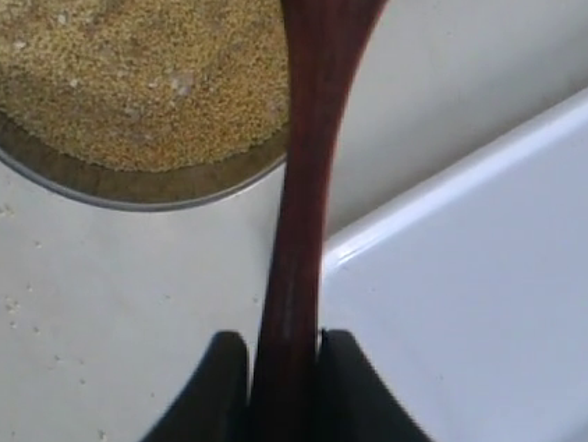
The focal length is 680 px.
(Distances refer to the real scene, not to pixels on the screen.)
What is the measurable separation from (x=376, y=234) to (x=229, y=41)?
12.0 cm

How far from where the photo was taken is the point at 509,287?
1.147 ft

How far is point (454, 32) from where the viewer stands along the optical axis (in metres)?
0.317

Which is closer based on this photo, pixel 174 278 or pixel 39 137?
pixel 39 137

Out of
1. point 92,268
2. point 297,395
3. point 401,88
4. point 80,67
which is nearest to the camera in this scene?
point 297,395

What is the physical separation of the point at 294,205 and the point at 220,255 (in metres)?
0.199

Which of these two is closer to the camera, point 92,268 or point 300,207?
point 300,207

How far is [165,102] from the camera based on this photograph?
0.807ft

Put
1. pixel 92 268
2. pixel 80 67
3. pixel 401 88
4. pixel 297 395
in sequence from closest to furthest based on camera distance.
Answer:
1. pixel 297 395
2. pixel 80 67
3. pixel 92 268
4. pixel 401 88

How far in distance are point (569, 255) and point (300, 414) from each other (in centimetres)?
28.9

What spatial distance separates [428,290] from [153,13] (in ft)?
0.603

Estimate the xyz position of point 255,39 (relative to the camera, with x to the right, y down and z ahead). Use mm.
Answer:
(-14, -66, 247)

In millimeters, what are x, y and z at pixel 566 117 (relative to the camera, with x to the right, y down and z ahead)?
(132, -50, 334)

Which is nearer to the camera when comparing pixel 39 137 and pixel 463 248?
pixel 39 137

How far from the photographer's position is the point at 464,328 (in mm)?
346

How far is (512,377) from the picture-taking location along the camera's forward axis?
35.9 cm

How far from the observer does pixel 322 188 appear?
10.8cm

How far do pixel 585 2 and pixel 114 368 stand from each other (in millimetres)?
280

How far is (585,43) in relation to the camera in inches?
13.37

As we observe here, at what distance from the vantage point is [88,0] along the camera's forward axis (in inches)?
9.14

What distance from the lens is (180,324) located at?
302 millimetres

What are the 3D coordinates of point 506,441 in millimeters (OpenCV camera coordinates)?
(111, 115, 366)
